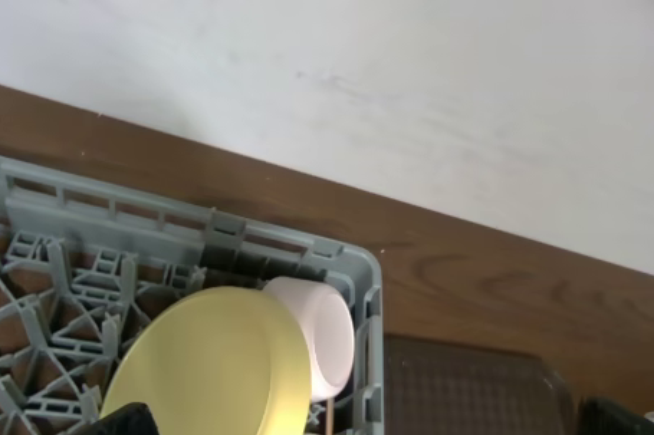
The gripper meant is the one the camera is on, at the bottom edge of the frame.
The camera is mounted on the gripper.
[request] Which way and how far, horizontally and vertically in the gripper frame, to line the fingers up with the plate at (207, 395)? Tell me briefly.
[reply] It's 102mm to the left and 146mm down.
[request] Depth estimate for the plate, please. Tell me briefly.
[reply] Close to 310mm.
